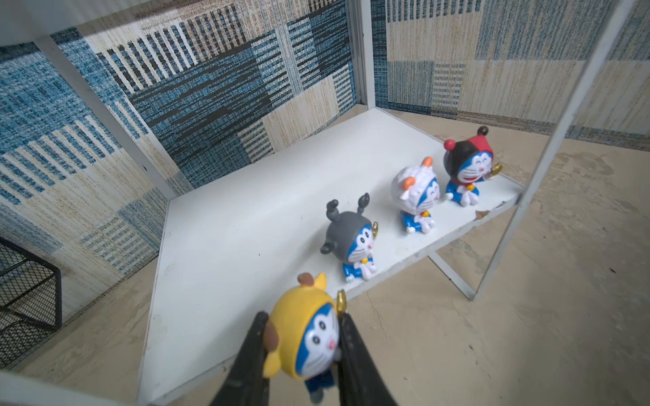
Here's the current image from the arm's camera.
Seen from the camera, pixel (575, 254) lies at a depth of 27.7 centimetres.
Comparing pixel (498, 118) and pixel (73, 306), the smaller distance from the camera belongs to pixel (73, 306).
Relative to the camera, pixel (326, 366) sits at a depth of 7.9 centimetres.
